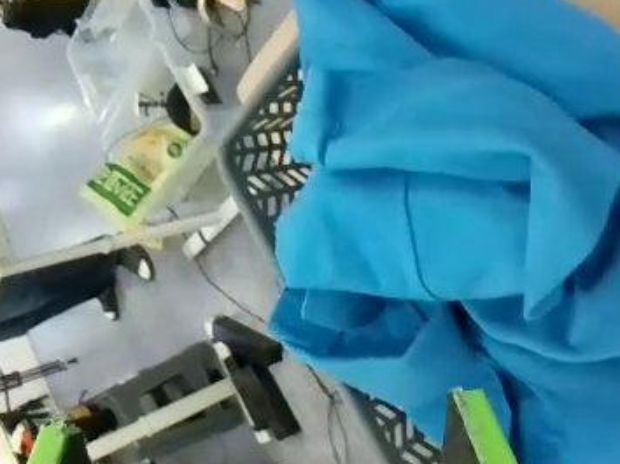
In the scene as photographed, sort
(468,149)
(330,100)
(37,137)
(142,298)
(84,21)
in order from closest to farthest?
(468,149) < (330,100) < (84,21) < (142,298) < (37,137)

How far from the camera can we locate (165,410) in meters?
1.88

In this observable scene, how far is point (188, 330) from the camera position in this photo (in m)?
2.32

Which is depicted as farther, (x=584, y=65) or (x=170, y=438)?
(x=170, y=438)

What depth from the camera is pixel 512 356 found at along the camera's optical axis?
30.1cm

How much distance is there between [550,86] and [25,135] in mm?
3213

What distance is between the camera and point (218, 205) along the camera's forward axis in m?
2.04

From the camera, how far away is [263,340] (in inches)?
78.10

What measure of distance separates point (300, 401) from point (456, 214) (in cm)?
181.4

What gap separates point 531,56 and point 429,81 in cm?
4.3

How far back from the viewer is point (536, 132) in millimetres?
196

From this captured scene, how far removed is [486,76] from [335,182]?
0.08 meters

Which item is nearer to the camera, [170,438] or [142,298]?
[170,438]

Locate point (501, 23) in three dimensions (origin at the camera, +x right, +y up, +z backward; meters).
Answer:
(0.078, 0.085, -0.240)

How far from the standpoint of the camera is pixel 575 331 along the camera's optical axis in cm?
22.9

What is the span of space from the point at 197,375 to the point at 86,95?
1.09m

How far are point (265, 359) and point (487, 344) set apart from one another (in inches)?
66.84

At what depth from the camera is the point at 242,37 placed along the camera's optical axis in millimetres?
1787

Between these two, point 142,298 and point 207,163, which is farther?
point 142,298

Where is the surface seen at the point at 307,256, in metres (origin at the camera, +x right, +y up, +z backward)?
(-0.001, -0.011, -0.286)

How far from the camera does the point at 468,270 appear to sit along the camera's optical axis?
0.23 m

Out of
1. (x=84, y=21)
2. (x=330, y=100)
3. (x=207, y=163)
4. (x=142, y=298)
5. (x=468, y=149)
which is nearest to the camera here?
(x=468, y=149)

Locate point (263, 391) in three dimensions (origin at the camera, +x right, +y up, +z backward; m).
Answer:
(-0.146, -0.508, -1.980)
